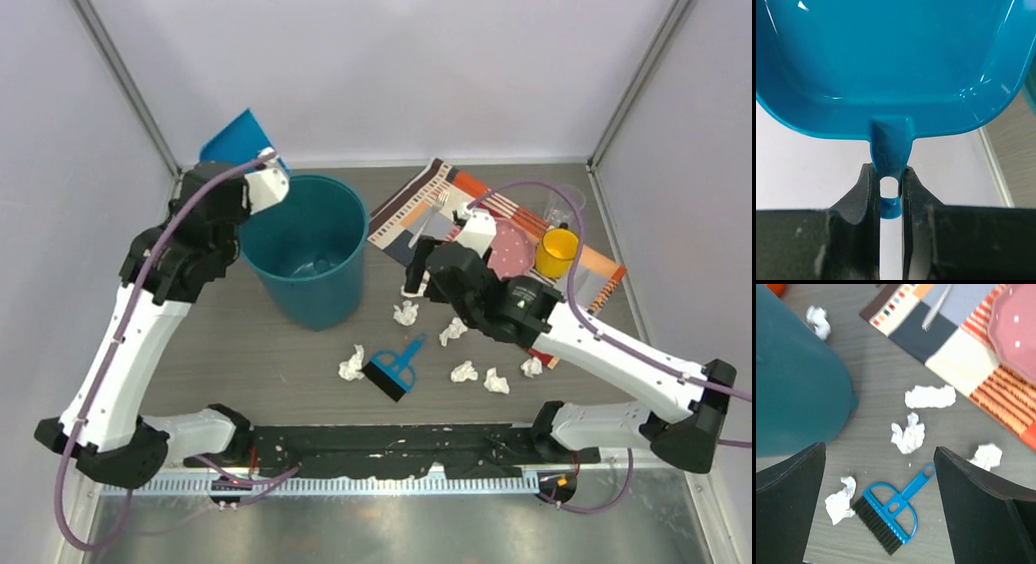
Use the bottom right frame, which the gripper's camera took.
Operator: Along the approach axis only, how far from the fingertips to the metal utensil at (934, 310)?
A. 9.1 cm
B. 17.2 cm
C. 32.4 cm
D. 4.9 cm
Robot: C. 32.4 cm
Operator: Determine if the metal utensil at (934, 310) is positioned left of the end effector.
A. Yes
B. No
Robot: B. No
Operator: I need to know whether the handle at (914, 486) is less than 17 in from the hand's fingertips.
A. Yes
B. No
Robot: A. Yes
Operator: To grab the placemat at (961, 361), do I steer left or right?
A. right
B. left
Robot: A. right
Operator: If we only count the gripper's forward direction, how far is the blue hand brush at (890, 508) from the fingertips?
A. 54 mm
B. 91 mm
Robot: A. 54 mm
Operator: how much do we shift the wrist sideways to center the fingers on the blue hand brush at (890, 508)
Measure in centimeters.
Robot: right 1.5 cm
